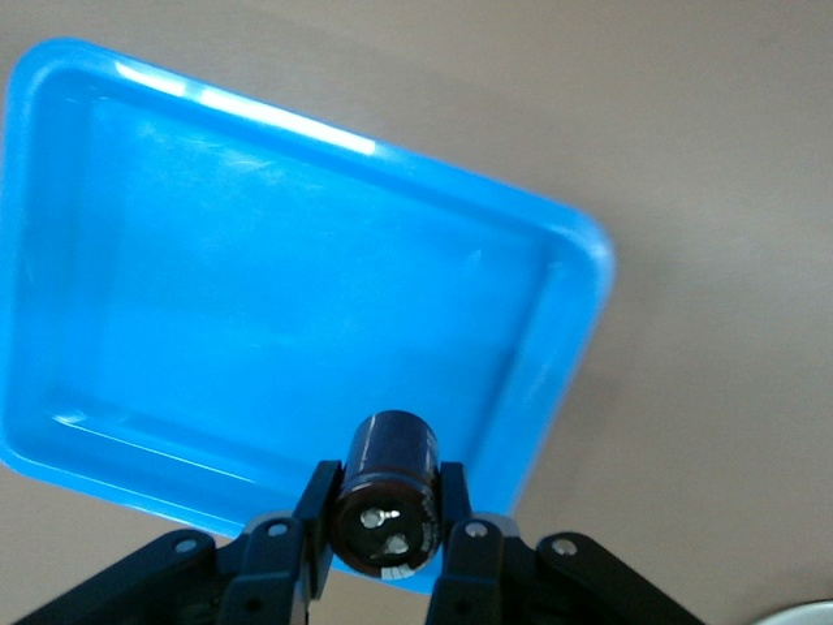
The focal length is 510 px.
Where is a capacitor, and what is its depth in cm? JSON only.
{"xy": [385, 492], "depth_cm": 12.4}
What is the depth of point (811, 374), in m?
0.316
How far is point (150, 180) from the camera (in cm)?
29.4
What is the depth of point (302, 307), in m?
0.313
